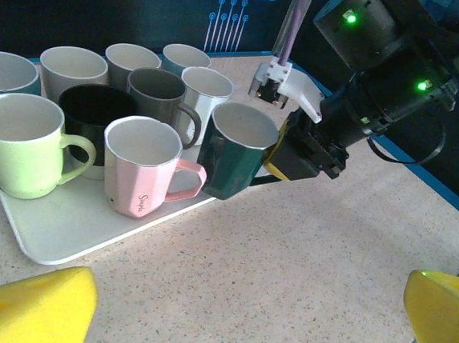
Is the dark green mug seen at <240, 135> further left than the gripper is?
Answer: yes
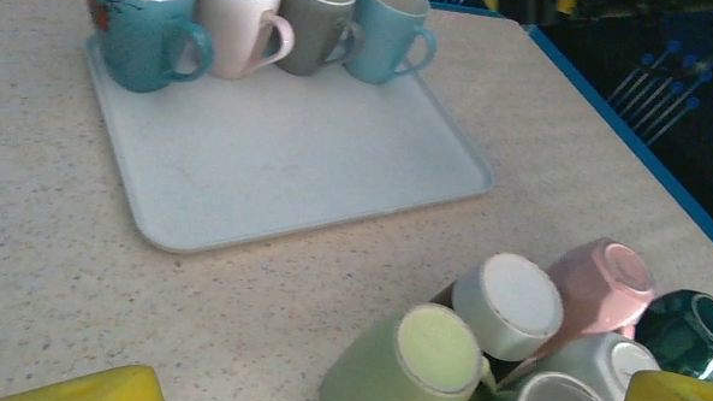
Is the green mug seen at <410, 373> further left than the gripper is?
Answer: no
